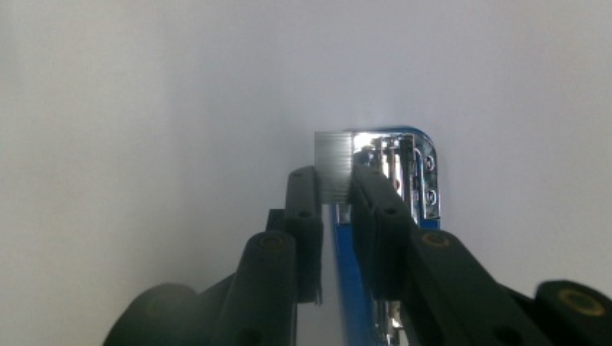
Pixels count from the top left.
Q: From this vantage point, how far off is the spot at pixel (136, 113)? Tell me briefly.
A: Seen from the camera, the spot at pixel (136, 113) lies at a depth of 7.1 inches.
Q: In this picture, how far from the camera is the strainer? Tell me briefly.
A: This image doesn't seem to have a strainer in it.
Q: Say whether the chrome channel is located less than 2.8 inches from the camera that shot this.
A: nope
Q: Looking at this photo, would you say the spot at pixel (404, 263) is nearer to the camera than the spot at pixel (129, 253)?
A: yep
